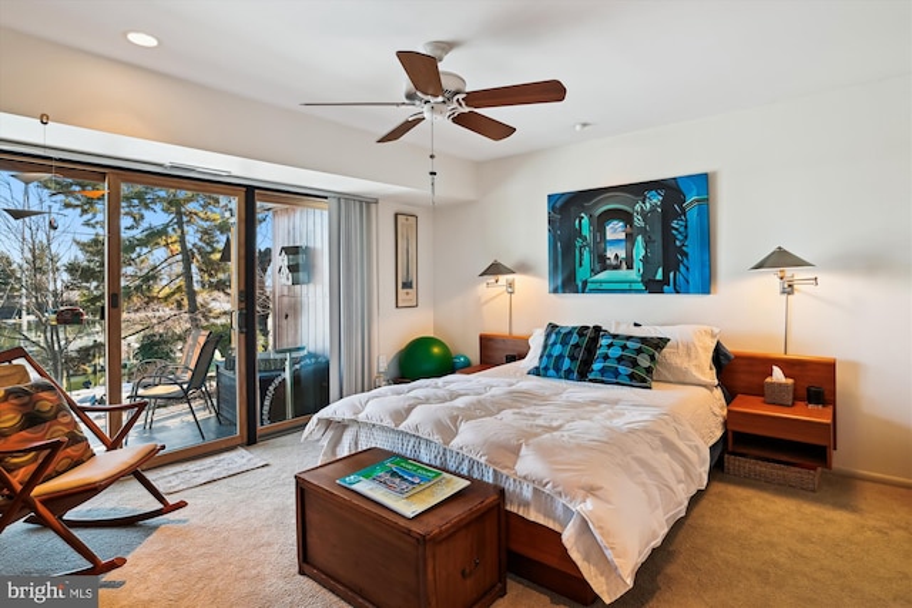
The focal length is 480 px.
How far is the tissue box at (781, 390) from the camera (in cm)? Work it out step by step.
Opposite edges: (763, 391), (794, 391)
True size ≈ 20.4 cm
Apparent size = 794 - 763 = 31 px
Distance from the camera = focal length × true size / apparent size = 480 × 20.4 / 31 = 315.9 cm
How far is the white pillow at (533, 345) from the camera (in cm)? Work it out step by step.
Opposite edges: (541, 327), (525, 371)
True size ≈ 38.5 cm
Apparent size = √((541 - 525)² + (371 - 327)²) = 47 px
Distance from the camera = focal length × true size / apparent size = 480 × 38.5 / 47 = 393.2 cm
